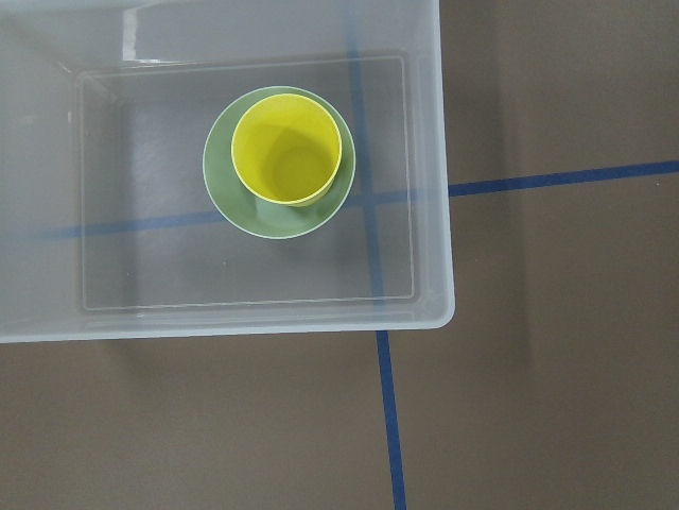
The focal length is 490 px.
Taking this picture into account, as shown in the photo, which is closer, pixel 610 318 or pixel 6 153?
pixel 6 153

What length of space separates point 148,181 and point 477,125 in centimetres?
28.8

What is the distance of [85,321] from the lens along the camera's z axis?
0.408 meters

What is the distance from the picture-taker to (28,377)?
0.430m

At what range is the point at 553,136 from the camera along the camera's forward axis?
1.362 feet

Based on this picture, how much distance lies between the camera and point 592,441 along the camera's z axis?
40.3cm

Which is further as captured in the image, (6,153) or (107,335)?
(6,153)

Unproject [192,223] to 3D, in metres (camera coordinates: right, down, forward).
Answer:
(-0.128, -0.030, 0.428)

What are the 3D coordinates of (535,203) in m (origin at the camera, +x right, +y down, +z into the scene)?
(0.163, -0.046, 0.413)

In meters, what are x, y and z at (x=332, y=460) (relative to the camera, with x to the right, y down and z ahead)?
(-0.006, 0.169, 0.413)

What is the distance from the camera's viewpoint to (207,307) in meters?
0.423

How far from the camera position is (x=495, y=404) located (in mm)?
408

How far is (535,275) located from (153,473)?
0.363 meters

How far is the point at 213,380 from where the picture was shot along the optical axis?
42.1 cm

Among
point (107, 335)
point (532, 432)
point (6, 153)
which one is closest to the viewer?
point (107, 335)

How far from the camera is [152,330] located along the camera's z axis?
32.9 cm

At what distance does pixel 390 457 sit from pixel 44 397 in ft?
0.996

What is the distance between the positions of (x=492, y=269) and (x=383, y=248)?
0.304 ft

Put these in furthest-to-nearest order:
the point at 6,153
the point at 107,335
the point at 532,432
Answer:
1. the point at 532,432
2. the point at 6,153
3. the point at 107,335

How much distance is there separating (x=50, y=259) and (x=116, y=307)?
65mm

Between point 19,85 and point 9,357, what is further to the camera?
point 9,357

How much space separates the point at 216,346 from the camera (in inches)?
16.61

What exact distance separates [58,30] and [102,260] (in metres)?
0.184
